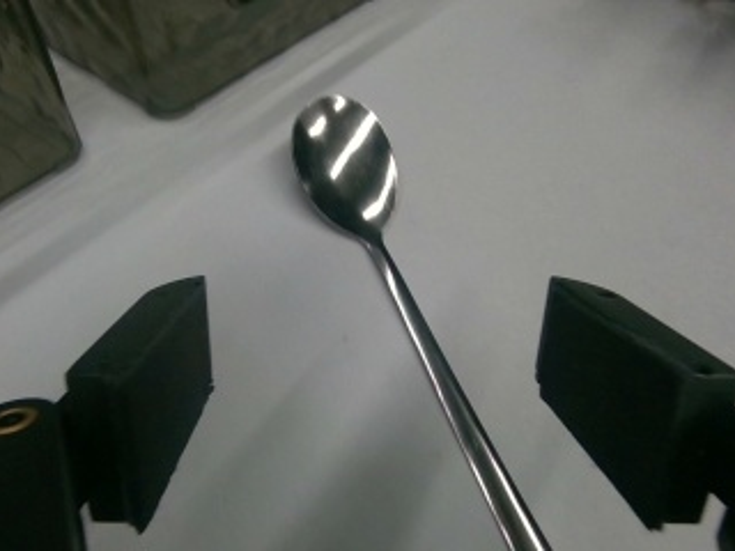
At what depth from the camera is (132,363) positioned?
6.4 centimetres

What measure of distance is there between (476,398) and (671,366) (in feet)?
0.25

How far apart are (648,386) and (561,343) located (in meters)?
0.02

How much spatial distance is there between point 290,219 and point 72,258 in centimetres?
6.9

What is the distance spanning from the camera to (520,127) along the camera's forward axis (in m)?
0.21

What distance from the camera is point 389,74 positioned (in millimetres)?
221

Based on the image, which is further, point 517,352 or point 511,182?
point 511,182

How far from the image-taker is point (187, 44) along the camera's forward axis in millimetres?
168

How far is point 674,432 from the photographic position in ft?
0.22

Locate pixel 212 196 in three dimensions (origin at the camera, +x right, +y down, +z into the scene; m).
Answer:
(-0.053, -0.027, 0.167)

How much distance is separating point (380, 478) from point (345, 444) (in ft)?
0.04

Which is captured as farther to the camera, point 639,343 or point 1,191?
point 1,191

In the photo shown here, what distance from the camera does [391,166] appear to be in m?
0.17

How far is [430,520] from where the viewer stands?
12.1cm

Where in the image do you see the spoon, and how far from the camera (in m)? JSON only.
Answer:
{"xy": [384, 251], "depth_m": 0.164}

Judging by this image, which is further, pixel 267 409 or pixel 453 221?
pixel 453 221

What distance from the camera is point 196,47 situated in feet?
0.56

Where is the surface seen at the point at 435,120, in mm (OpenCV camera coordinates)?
(28, -64, 208)
